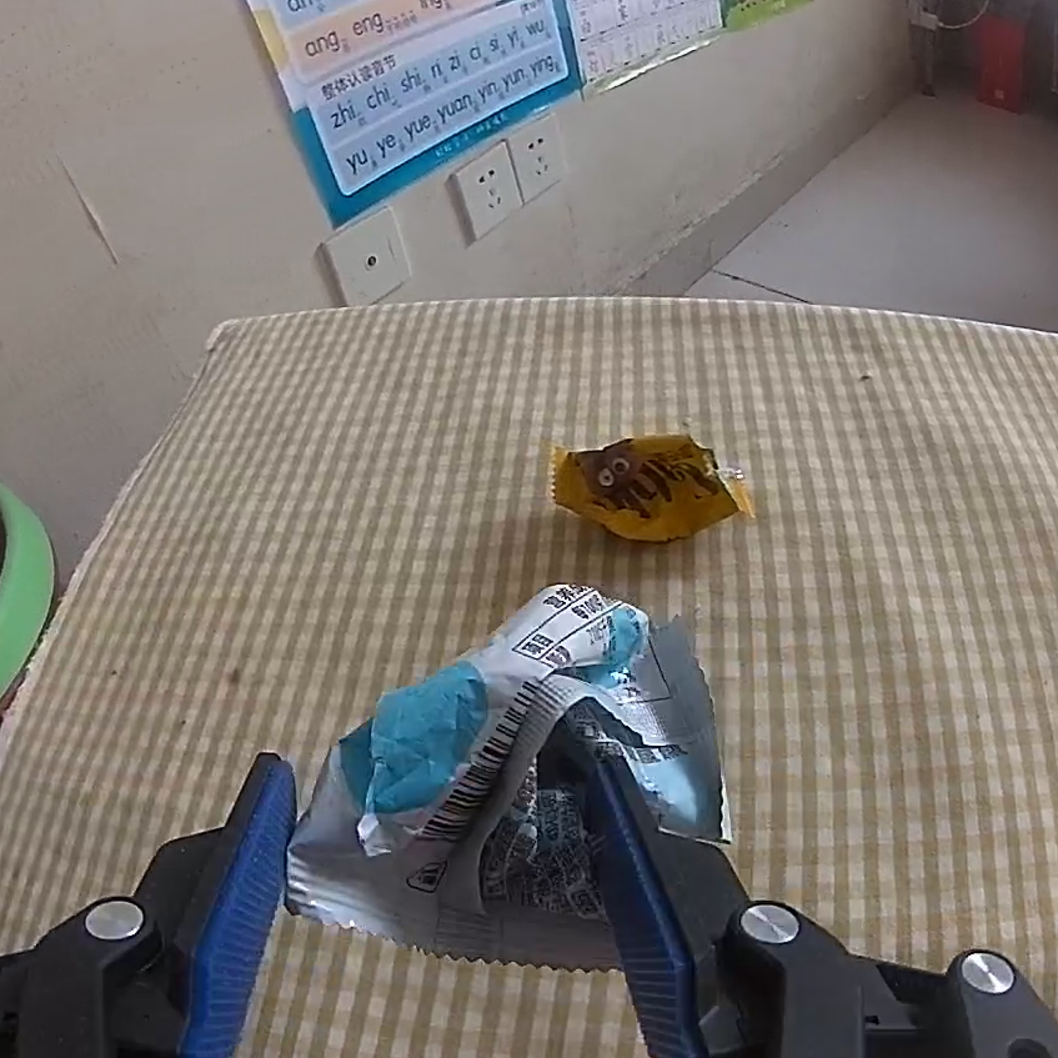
farther object (the creased silver-blue wrapper seen at (512, 747) | the small yellow wrapper seen at (643, 494)) ... the small yellow wrapper
the small yellow wrapper seen at (643, 494) longest dimension ... 7 cm
